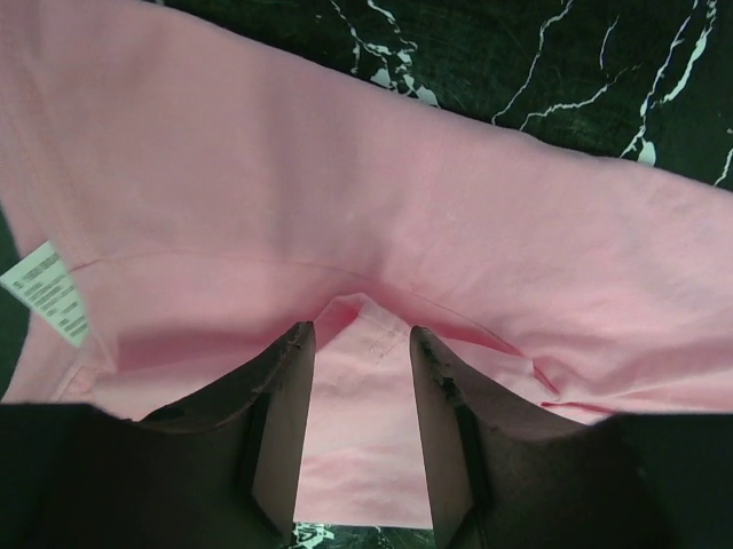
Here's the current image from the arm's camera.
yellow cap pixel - not visible
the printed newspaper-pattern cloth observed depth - can't see any printed newspaper-pattern cloth
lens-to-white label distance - 17.0 centimeters
